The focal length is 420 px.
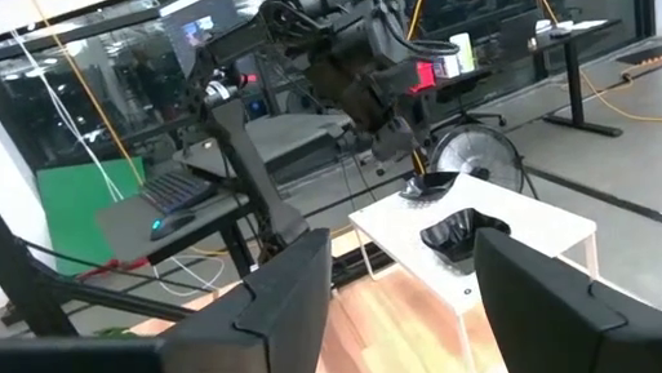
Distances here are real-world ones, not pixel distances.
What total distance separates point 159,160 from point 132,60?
0.886 m

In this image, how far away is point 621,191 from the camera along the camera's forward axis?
2226 millimetres

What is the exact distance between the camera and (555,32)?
2731 mm

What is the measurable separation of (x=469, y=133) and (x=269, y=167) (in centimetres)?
131.8

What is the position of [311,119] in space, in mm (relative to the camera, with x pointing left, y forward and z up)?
(70, 1601, 256)

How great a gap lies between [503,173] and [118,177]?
9.396 feet

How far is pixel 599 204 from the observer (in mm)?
2190

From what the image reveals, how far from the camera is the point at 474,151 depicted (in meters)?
2.190

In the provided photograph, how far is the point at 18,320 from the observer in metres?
3.204

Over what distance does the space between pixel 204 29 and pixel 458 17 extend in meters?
3.512

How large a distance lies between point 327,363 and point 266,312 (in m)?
0.620

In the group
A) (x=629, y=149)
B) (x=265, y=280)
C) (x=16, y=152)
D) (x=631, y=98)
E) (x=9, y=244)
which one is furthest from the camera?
(x=16, y=152)

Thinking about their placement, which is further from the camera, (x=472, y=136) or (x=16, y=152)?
(x=16, y=152)

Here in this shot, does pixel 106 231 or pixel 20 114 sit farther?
pixel 20 114

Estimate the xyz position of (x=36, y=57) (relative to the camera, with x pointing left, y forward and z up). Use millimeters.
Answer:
(2356, 3522, 1041)

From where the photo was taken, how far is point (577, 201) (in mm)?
2286

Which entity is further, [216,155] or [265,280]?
[216,155]

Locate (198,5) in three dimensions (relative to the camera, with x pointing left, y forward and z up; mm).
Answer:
(421, 1349, 577)

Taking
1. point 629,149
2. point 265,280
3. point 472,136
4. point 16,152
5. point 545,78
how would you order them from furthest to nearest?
point 545,78, point 16,152, point 629,149, point 472,136, point 265,280

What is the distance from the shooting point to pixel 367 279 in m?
0.794

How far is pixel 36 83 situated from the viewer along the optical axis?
357.5 centimetres

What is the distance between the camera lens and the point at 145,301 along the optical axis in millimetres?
719

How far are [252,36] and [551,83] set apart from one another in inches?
183.20
